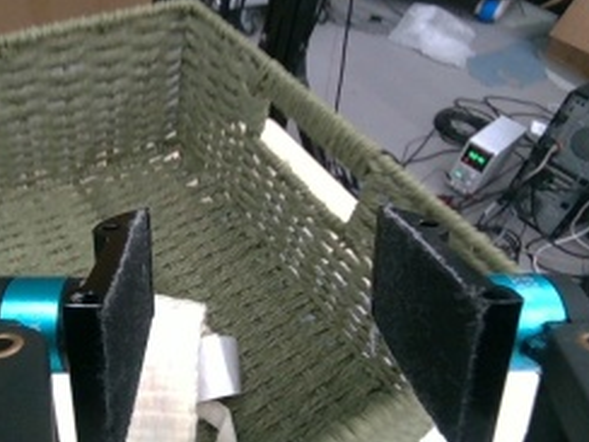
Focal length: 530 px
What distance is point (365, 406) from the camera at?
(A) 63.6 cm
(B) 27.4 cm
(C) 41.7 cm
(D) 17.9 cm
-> B
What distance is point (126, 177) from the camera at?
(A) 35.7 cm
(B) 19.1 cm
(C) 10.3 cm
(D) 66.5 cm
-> A
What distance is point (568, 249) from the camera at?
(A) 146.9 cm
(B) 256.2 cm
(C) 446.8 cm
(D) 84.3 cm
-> A
